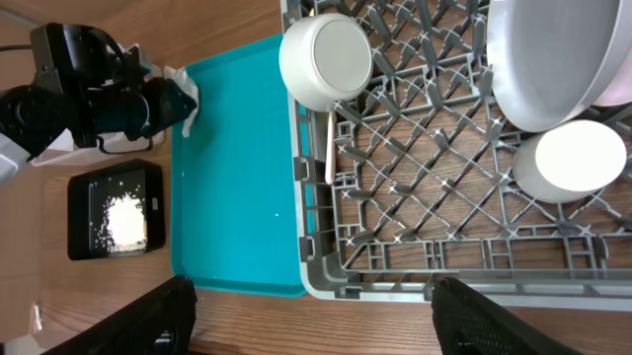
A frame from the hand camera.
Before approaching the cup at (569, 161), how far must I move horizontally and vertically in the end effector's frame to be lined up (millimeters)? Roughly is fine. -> 203 mm right, then 23 mm down
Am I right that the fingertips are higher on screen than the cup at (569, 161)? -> no
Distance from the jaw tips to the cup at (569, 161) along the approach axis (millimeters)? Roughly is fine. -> 164 mm
